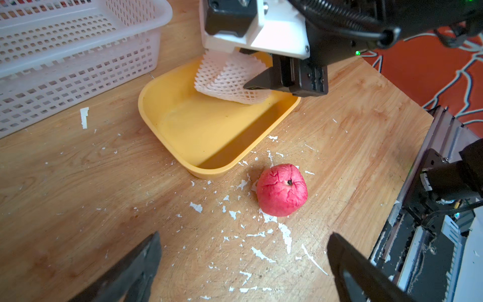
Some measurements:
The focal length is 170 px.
### How far does the arm still need to advance before the fingertips are even with the yellow tray near 208,130?
1: 2.0 inches 2: 1.0 inches 3: 8.3 inches 4: 4.1 inches
3

### how much to nudge the hand left or right for the bare pinkish-red apple near 280,186
1: left 1.8 inches 2: right 1.8 inches
2

### What left-right shift would put the TCP in line with the yellow tray near 208,130?
1: right 2.4 inches 2: left 2.4 inches
2

